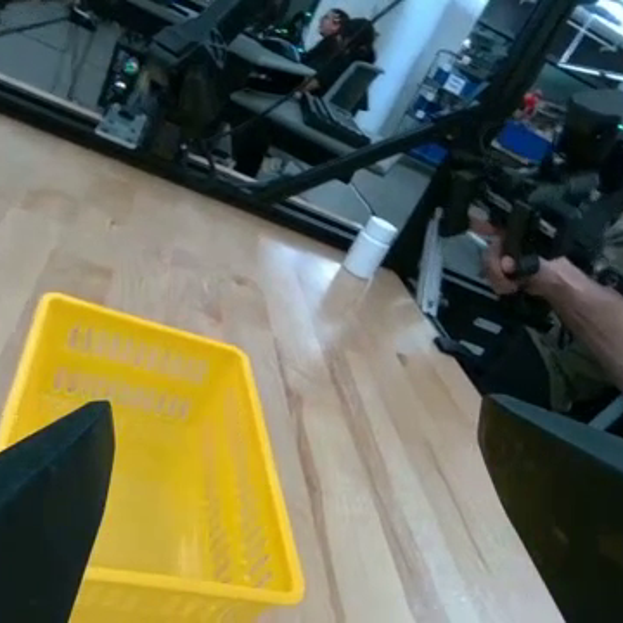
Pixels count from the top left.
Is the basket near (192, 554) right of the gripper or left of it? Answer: Left.
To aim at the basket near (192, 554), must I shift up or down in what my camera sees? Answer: Down.
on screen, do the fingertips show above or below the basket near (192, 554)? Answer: Above.
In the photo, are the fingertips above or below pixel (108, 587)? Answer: Above.
